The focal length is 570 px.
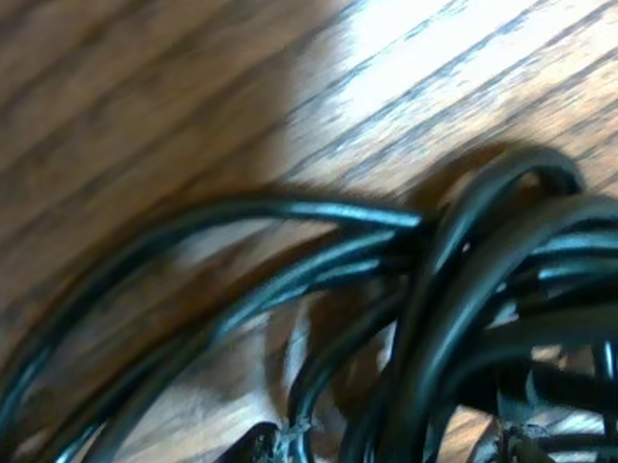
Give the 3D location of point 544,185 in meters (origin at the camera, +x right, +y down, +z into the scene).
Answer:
(0.041, -0.008, 0.094)

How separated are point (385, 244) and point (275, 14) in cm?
3.9

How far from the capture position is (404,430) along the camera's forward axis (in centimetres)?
8.9

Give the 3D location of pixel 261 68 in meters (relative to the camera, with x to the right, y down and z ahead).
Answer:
(-0.006, -0.022, 0.081)

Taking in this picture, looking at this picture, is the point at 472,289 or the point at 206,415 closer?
the point at 472,289

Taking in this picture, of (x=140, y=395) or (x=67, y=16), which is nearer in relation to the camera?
(x=67, y=16)

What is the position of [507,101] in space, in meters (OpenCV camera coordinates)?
(0.032, -0.021, 0.089)

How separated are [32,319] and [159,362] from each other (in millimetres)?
20

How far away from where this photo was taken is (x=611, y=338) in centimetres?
7.3

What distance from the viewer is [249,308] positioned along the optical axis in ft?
0.31

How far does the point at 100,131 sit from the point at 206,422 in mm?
55

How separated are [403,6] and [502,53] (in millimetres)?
18

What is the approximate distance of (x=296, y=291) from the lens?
3.80 inches

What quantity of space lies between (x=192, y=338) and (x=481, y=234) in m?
0.05

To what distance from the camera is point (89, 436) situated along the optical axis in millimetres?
101

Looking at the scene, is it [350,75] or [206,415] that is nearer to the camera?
[350,75]

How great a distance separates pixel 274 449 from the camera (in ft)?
0.29

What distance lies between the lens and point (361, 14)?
0.262 ft

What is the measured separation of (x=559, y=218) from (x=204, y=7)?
0.06m

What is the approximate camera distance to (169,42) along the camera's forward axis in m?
0.08

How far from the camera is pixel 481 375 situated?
89mm
